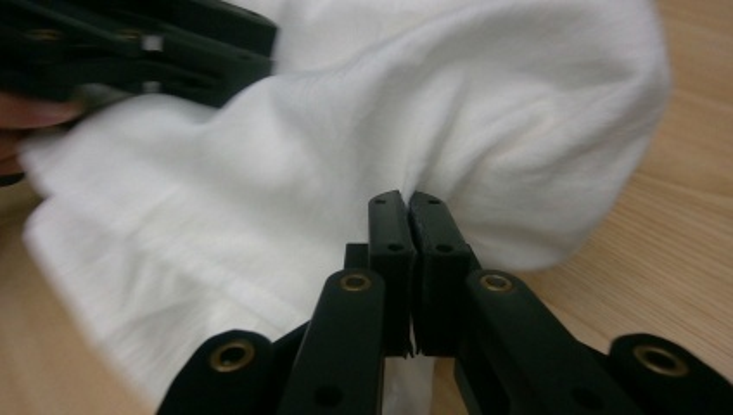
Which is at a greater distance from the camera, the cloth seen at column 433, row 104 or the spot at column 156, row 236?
The spot at column 156, row 236 is farther.
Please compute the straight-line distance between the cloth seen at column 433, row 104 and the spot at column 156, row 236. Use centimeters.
11.8 centimeters
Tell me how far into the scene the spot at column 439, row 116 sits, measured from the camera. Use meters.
0.123 meters from the camera.
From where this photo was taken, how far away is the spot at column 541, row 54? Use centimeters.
Depth: 11.7 centimeters.
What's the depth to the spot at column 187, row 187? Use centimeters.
Roughly 15.5 centimeters from the viewpoint.
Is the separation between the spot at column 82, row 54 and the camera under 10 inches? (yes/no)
yes
